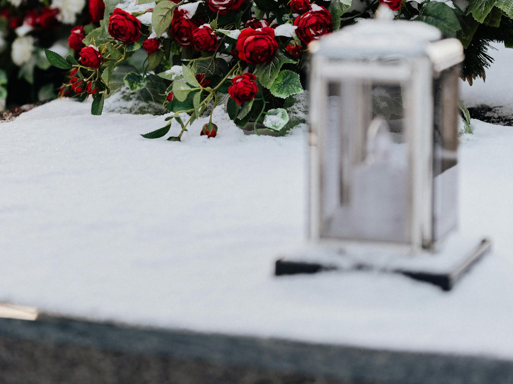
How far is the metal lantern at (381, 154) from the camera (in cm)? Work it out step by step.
Edge pixels: (381, 19), (381, 271)
Physical span ~ 32.4 cm
Span in pixels = 271 - 19 = 252 px
Focal length ~ 1880 px
Depth = focal length * physical span / span in pixels = 1880 * 32.4 / 252 = 241.7 cm
